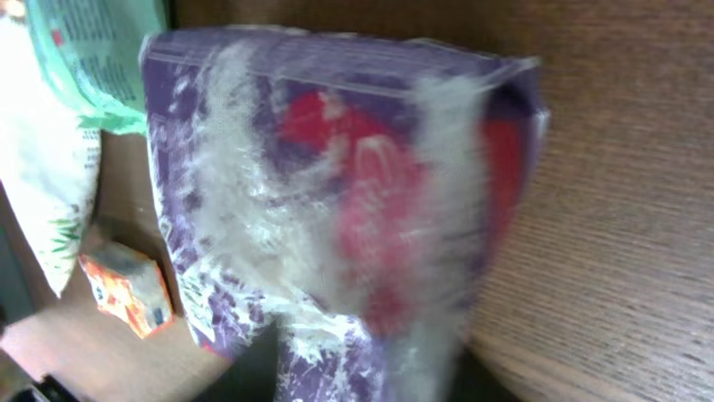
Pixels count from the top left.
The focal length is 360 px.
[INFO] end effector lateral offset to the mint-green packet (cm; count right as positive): -11.2
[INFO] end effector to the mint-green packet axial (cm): 9.3
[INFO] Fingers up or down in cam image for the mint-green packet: up
